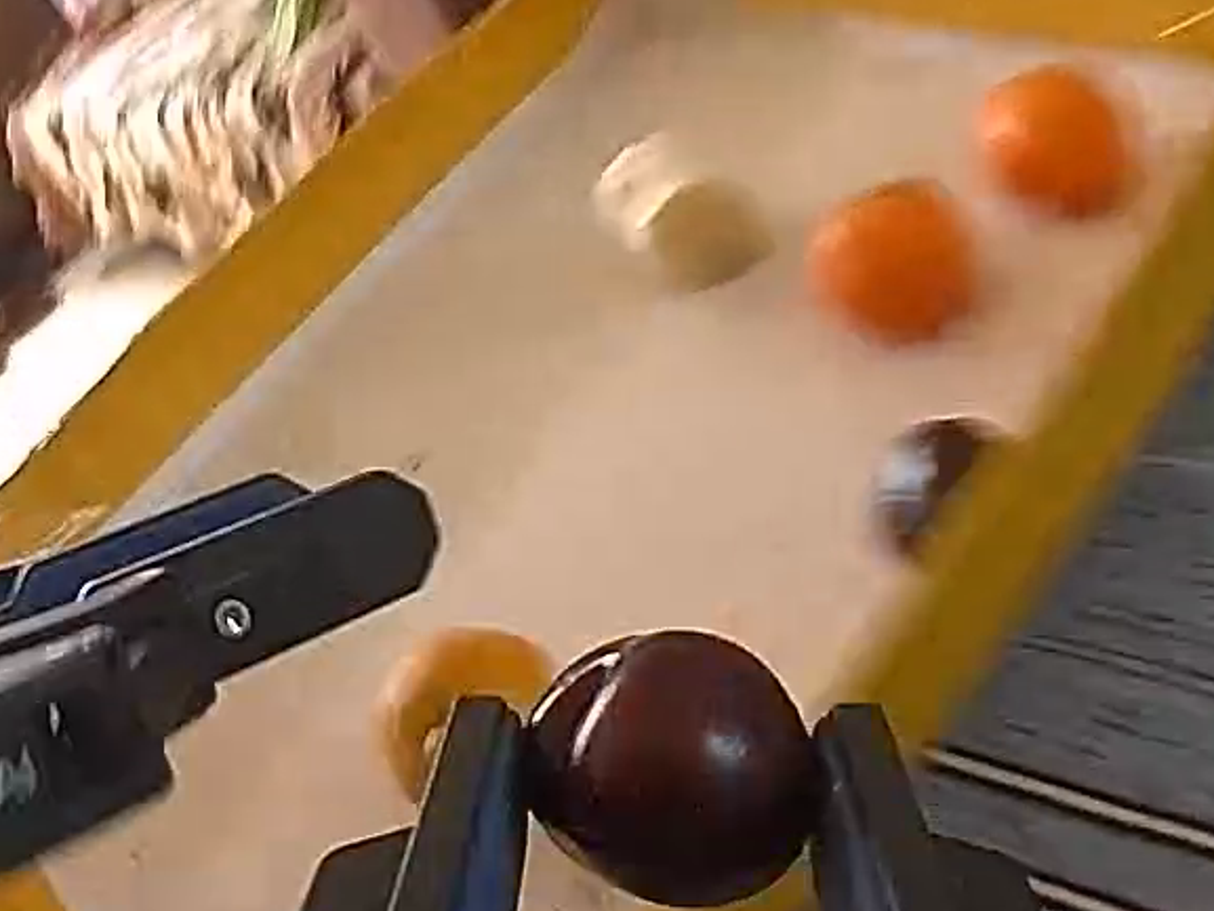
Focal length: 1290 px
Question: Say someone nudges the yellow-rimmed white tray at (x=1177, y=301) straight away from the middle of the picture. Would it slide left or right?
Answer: right

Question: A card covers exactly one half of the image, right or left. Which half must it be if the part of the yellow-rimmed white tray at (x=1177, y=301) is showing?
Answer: left

